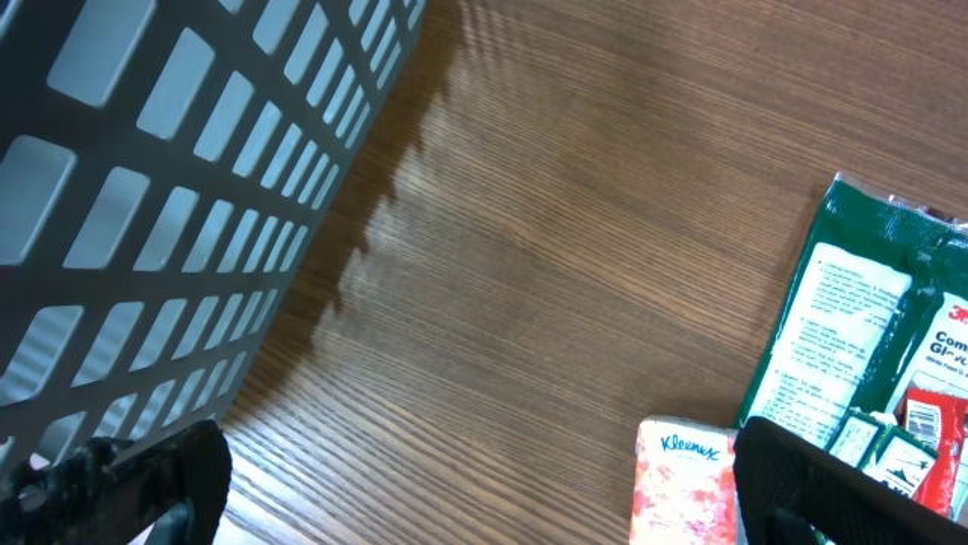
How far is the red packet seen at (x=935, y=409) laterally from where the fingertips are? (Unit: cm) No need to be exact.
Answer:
right 25
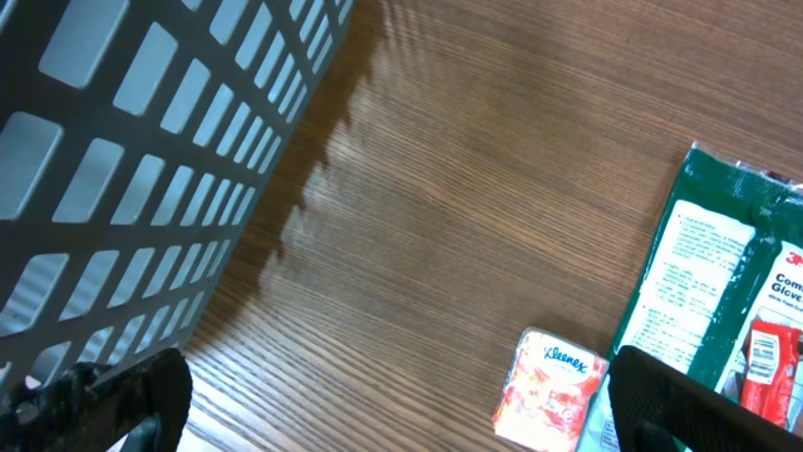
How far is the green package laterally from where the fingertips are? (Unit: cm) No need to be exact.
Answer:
right 22
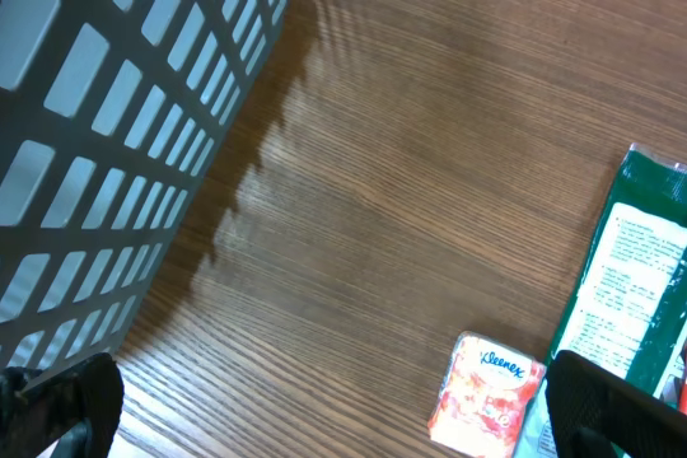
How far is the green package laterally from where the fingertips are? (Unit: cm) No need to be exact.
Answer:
right 22
